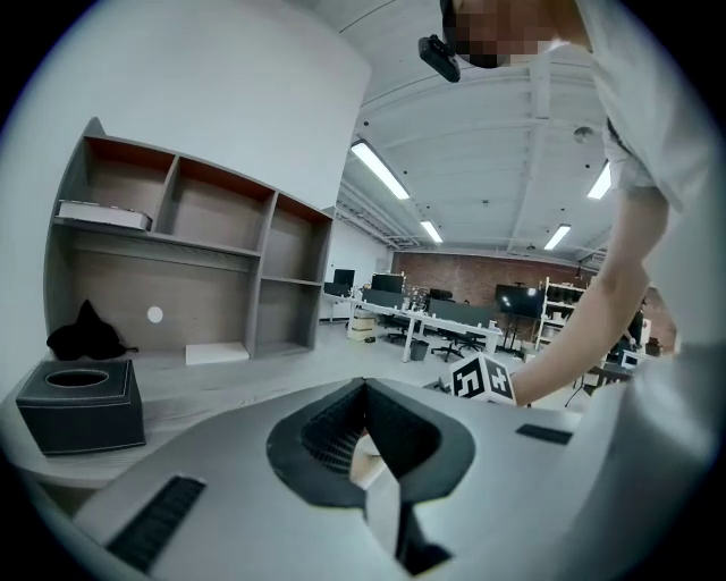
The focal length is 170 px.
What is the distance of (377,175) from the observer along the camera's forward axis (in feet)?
6.352

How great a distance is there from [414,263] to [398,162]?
358.9cm

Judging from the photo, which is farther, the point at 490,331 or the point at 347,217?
the point at 347,217

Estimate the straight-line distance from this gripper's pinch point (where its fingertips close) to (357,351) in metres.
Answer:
2.897

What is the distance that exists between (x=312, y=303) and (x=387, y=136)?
7.560 feet

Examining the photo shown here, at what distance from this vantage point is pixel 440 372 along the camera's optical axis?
236.5 centimetres

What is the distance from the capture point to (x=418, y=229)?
4.457 m

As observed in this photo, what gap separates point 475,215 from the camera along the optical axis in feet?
9.926

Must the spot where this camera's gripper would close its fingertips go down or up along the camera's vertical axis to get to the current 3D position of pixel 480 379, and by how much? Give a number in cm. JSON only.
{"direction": "down", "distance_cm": 6.1}

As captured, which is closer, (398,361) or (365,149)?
(365,149)

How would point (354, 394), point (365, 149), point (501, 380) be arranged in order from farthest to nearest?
point (365, 149) → point (501, 380) → point (354, 394)

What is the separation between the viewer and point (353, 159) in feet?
7.234

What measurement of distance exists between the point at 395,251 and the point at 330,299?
3103 mm

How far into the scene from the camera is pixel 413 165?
7.047 feet

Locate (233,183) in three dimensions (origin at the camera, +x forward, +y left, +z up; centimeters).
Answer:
(41.0, 40.3, 34.1)

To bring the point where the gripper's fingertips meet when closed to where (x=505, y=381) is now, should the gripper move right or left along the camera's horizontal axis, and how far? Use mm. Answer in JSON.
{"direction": "right", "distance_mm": 191}

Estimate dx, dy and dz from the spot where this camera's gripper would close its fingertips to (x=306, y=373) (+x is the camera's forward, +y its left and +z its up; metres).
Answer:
(0.378, 0.177, -0.203)

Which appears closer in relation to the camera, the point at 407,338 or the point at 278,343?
the point at 278,343

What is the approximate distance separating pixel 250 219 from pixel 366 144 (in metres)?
1.624

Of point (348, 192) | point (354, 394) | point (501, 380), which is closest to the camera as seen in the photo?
point (354, 394)

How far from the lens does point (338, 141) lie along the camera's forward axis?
756mm

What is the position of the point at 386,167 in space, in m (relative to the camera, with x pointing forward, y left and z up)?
(1.764, -0.297, 1.478)

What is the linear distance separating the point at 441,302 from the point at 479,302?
9.263 ft

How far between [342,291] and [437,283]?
3.017 meters

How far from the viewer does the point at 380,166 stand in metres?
1.751

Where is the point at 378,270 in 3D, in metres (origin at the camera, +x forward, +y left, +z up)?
(5.743, -0.577, 0.705)

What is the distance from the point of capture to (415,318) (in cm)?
248.9
